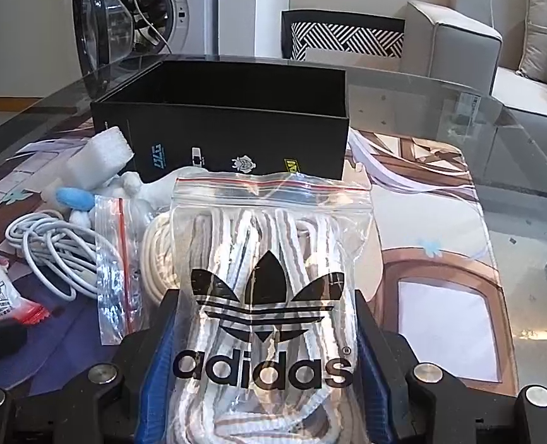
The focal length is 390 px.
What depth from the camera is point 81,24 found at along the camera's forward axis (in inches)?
44.66

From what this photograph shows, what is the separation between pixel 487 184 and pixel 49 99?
0.569 metres

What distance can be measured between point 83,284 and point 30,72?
1.838 m

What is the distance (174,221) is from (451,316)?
0.516 ft

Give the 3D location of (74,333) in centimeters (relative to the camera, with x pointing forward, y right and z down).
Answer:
(17.8, -10.3, 6.0)

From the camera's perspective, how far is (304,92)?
0.326 metres

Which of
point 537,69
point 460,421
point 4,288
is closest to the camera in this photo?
point 460,421

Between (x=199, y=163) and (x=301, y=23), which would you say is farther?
(x=301, y=23)

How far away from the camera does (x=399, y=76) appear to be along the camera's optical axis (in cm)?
59.8

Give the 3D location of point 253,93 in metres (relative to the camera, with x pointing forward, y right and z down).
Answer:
(0.336, -0.018, -0.116)

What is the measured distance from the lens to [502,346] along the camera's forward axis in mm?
177

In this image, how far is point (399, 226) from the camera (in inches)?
10.24

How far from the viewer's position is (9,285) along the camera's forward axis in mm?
170

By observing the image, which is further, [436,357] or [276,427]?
[436,357]

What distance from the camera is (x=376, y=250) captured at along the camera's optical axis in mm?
241

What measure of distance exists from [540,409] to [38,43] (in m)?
1.927

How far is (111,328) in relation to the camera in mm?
156

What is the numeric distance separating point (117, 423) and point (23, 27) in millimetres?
1932

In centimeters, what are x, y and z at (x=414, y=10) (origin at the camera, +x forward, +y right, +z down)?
(112.3, 48.8, -71.9)

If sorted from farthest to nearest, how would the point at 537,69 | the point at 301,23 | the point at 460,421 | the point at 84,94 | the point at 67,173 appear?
the point at 301,23 > the point at 537,69 > the point at 84,94 > the point at 67,173 > the point at 460,421

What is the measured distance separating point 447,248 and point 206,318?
194mm

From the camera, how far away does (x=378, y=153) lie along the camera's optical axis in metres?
0.349
